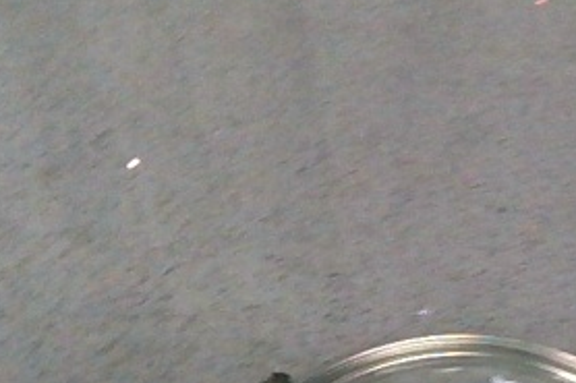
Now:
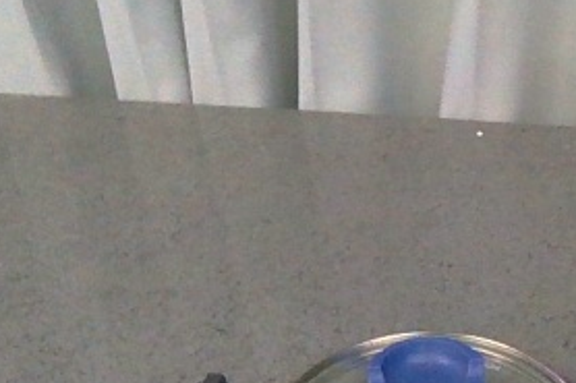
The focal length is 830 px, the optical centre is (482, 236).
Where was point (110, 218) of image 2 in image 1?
[11, 106]
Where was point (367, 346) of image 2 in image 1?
[376, 360]
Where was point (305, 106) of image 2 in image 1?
out of view
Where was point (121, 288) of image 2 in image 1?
[8, 224]
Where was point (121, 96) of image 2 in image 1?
out of view
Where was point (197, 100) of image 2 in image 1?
out of view
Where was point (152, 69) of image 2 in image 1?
out of view
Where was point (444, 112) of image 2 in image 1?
out of view
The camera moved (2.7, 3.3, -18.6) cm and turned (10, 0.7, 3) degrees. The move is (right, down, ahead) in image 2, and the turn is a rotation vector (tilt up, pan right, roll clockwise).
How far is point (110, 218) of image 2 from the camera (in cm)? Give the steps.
Match in image 1: (11, 106)
Lens distortion: small
With the camera's turn undone = (11, 106) rotated by (-10, -0.7, -3) degrees = (0, 276)
Shift in x = 0 - 110 = -110 px
Pixels from centre = 0 - 482 = -482 px
Depth = (focal length * move right - pixels from centre * move ahead) / shift = (830 * 2.7 - (-482) * (-18.6)) / (-110) = (2241 - 8965.2) / (-110) = -6724.2 / (-110) = 61.1 cm
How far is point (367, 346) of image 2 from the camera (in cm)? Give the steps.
Match in image 1: (376, 360)
Lens distortion: small
With the camera's turn undone = (376, 360) rotated by (-10, -0.7, -3) degrees = (372, 520)
Shift in y = 520 - 346 = 174 px
Pixels from centre = 520 - 236 = 284 px
Depth = (focal length * move down - pixels from centre * move ahead) / shift = (830 * 3.3 - 284 * (-18.6)) / 174 = (2739 - (-5282.4)) / 174 = 8021.4 / 174 = 46.1 cm
